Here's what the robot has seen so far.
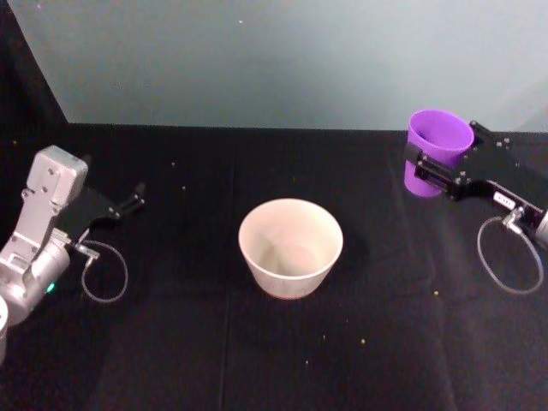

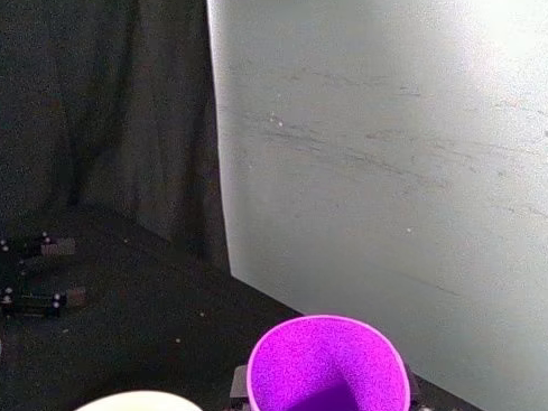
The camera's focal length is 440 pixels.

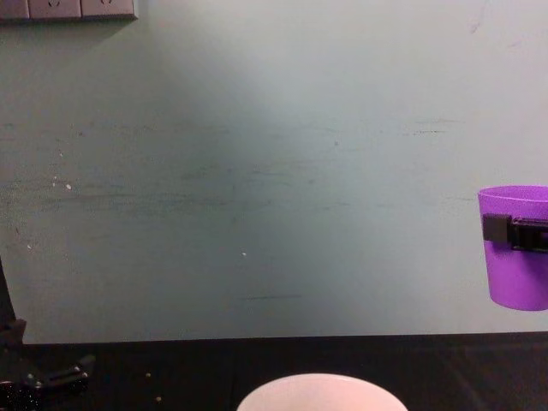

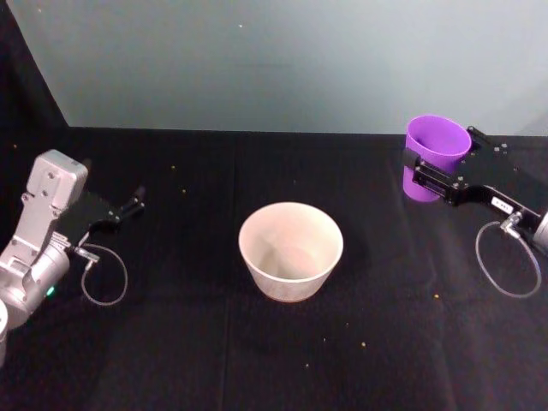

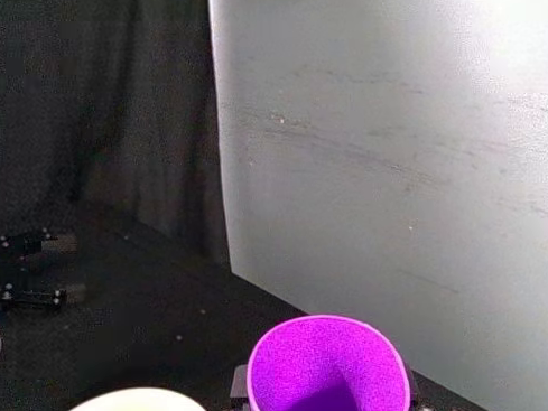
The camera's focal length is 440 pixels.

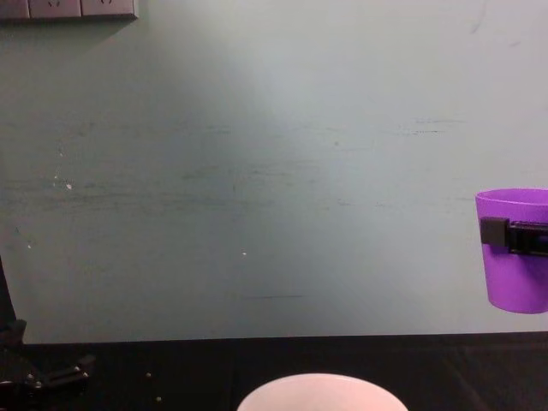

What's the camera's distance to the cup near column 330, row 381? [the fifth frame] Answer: The camera is 165 mm from the cup near column 330, row 381.
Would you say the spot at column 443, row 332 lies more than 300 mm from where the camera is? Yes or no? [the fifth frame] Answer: Yes
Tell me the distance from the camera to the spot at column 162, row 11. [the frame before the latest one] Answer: Roughly 908 mm from the viewpoint.
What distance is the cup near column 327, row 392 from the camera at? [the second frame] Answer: It's about 162 mm away.
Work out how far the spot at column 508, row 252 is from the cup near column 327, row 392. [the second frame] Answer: 618 mm
